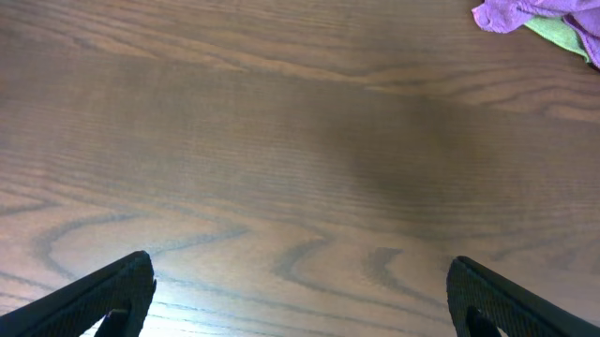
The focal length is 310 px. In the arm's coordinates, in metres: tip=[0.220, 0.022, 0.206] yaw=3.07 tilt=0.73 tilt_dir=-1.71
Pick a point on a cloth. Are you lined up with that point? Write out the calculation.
Cloth: at (502, 14)
Going straight down, the gripper lands at: (284, 266)
Offset right in the picture ≈ 0.267 m
Offset up in the picture ≈ 0.303 m
Picture right, in the arm's axes = (cos(yaw), sin(yaw)) = (cos(3.07), sin(3.07)) = (-0.997, 0.072)
Picture up, in the arm's axes = (-sin(yaw), cos(yaw)) = (-0.072, -0.997)
Move = offset right * picture right + offset up * picture up = 0.267 * (-0.997, 0.072) + 0.303 * (-0.072, -0.997) = (-0.288, -0.283) m
New position = tip + move = (0.220, 0.022) + (-0.288, -0.283) = (-0.068, -0.261) m
Distance to move = sqrt((-0.288)^2 + (-0.283)^2) = 0.404 m
Lined up (within 0.02 m)? 0.404 >= 0.02, so no
